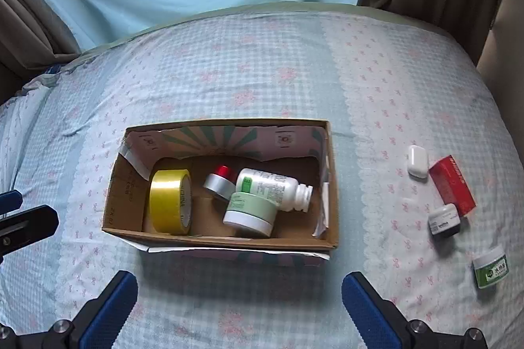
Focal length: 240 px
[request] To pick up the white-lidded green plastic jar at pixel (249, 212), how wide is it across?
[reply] Close to 6.4cm.
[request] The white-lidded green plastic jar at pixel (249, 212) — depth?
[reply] About 31.2cm from the camera.
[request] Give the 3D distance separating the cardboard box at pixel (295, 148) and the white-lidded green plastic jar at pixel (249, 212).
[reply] Estimated: 12.8cm.
